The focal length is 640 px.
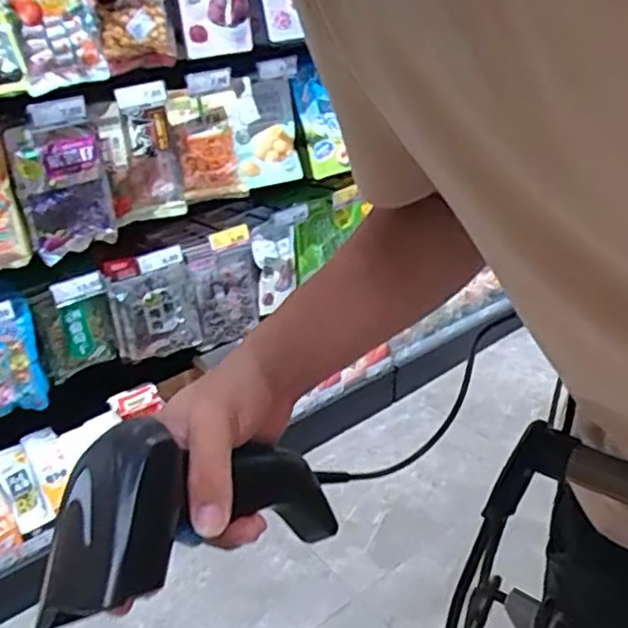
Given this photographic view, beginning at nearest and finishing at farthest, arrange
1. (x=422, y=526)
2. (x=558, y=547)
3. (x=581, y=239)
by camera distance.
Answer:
(x=581, y=239)
(x=558, y=547)
(x=422, y=526)

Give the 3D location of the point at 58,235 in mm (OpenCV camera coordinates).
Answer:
(-490, -150, 1203)

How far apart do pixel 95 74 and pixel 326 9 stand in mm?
1028

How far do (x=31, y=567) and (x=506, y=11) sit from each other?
58.47 inches

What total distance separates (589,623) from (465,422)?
1.511 metres

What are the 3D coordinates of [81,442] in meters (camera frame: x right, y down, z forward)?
(-0.545, 0.302, 1.471)

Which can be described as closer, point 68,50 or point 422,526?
point 68,50

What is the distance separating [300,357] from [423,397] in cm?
162.9

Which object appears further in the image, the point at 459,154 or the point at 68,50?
the point at 68,50

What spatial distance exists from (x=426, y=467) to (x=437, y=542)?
296 millimetres

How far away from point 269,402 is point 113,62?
3.421 ft

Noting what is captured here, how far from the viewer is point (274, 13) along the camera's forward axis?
1.285 metres

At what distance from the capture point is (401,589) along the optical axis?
1400 millimetres

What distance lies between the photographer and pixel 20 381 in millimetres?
1312

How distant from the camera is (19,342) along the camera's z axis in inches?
50.62

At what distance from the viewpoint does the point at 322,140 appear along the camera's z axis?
1.537 m

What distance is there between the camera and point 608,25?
0.620ft

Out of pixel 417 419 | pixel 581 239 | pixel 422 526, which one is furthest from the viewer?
pixel 417 419

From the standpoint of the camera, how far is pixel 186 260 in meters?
1.378

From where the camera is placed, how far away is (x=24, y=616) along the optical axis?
52.32 inches

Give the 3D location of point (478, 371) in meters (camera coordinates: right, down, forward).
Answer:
(0.541, 0.191, 2.167)

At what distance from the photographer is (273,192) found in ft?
5.632

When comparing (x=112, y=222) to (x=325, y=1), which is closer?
(x=325, y=1)
